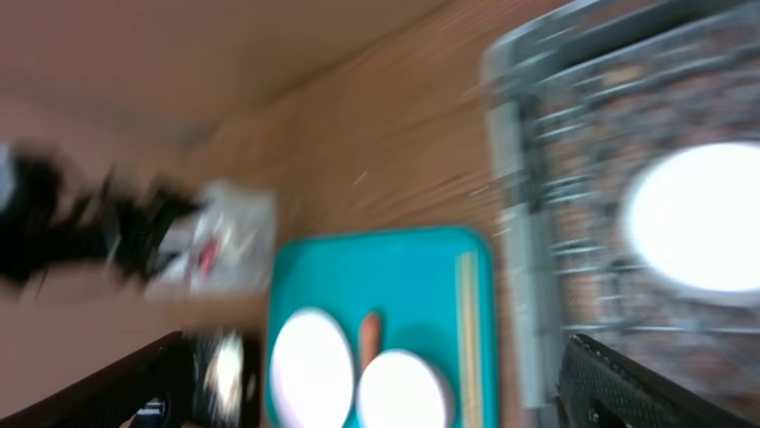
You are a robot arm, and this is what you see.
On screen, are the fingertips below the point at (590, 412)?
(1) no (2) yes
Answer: (1)
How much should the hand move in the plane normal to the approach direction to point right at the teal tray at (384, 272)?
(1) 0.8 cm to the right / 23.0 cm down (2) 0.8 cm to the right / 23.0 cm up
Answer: (1)
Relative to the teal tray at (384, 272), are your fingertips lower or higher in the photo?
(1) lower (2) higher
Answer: (1)
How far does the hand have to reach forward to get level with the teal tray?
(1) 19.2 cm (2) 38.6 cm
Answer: (2)
